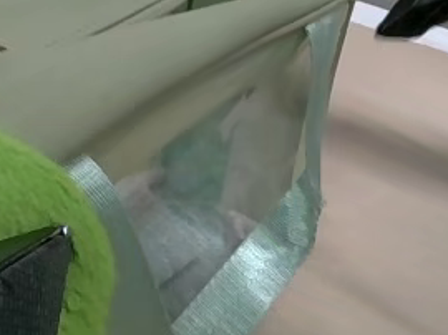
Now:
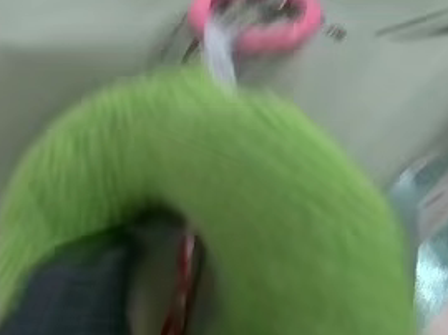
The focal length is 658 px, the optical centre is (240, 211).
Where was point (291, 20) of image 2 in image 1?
moved
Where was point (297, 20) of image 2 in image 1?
moved
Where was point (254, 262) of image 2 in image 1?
moved
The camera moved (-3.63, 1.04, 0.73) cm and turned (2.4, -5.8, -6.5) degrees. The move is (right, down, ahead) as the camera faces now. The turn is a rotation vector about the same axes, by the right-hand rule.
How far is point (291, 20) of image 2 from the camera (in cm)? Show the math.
Same point in image 1: it moved, so can't triangulate
Depth: about 12.5 cm
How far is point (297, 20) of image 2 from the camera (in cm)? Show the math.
Same point in image 1: it moved, so can't triangulate
Depth: about 12.5 cm
